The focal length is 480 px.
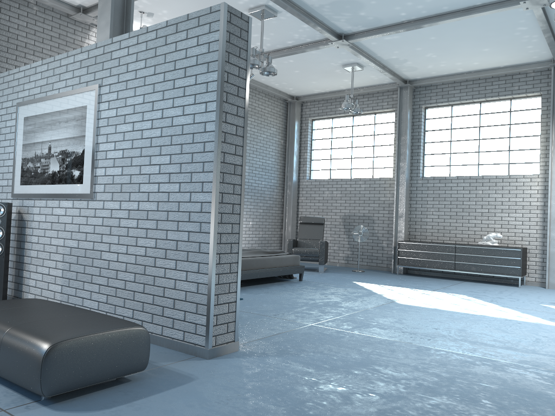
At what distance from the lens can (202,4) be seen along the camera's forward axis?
22.4ft

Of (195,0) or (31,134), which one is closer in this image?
(31,134)

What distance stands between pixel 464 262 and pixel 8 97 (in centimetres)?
765

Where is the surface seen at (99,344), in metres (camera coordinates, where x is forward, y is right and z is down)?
(2.60, -0.96, 0.74)

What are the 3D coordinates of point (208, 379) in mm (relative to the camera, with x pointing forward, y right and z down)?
(2905, -418, 1037)

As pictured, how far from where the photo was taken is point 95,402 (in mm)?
2482

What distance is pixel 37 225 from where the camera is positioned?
15.6ft

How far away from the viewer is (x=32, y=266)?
4787 millimetres

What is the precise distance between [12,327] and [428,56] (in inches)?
312

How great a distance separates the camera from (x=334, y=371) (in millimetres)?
3168

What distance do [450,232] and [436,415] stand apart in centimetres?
754

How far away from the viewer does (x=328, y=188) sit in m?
11.2

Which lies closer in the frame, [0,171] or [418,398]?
[418,398]

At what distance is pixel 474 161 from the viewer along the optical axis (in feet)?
31.3

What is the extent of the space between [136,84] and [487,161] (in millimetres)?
7570

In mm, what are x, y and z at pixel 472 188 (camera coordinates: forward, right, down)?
(9340, 3786, -384)

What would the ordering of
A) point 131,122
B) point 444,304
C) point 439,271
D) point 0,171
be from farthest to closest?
point 439,271 → point 444,304 → point 0,171 → point 131,122

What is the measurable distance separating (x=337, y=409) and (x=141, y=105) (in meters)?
2.72

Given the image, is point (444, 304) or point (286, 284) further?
point (286, 284)

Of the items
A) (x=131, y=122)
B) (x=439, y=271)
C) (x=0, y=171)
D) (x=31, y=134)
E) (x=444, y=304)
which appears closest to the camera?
(x=131, y=122)

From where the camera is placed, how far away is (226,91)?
342cm

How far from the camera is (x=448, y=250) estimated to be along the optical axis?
9.04 m

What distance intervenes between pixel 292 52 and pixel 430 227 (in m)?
4.46
